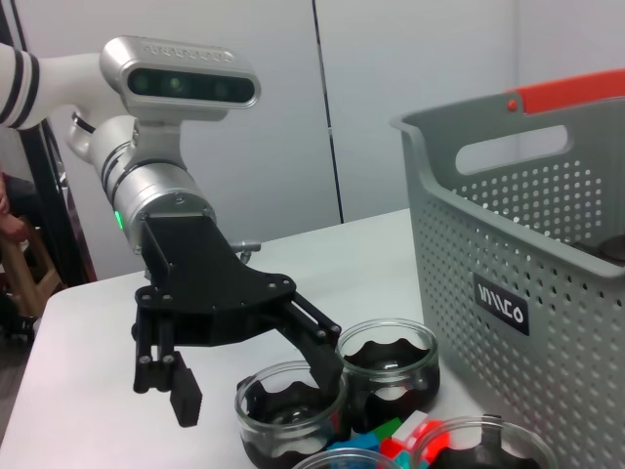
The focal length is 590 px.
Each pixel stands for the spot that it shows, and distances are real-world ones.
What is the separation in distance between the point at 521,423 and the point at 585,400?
7.3 cm

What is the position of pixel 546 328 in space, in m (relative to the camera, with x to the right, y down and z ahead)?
(0.120, 0.048, 0.314)

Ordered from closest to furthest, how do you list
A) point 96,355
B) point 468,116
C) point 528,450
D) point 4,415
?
1. point 528,450
2. point 468,116
3. point 96,355
4. point 4,415

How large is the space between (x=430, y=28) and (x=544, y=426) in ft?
2.26

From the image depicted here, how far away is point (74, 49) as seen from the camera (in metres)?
0.78

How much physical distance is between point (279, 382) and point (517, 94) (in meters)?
0.31

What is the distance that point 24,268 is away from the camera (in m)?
2.34

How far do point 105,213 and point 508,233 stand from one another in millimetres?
671

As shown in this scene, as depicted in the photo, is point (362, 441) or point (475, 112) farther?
point (475, 112)

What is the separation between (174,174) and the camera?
1.451 feet

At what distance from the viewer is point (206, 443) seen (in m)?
0.44

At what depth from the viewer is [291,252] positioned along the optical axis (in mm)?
757

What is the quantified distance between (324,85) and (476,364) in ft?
1.90

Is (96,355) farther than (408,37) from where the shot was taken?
No

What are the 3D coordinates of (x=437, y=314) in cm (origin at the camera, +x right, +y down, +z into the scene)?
(9.2, 5.9, 45.8)

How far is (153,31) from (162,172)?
0.44 m

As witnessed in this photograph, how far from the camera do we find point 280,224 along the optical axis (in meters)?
0.93

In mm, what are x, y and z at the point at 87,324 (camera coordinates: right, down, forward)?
(-250, 94, 646)

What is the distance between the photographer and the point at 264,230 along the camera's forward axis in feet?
3.03

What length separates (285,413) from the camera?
422 mm

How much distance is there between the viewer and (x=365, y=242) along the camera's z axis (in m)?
0.75

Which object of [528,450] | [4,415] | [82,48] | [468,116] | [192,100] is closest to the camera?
[528,450]

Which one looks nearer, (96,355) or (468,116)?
(468,116)
